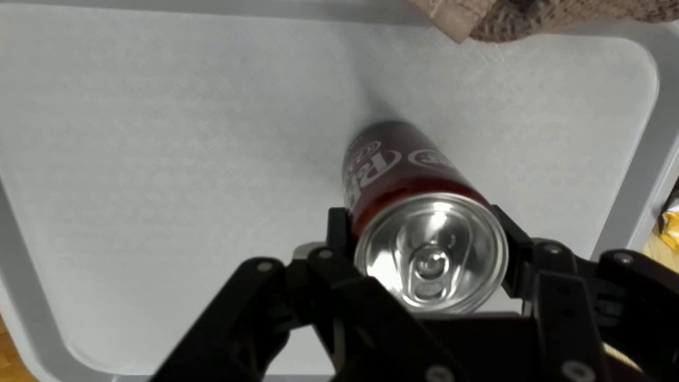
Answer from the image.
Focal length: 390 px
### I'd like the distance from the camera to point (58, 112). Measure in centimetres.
about 21.1 centimetres

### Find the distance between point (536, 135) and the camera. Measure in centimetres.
about 22.7 centimetres

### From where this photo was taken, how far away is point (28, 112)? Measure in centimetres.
about 21.0 centimetres

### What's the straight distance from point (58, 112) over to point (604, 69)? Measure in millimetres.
about 299 millimetres

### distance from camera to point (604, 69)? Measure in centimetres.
about 21.1 centimetres

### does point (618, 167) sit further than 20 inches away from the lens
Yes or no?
no

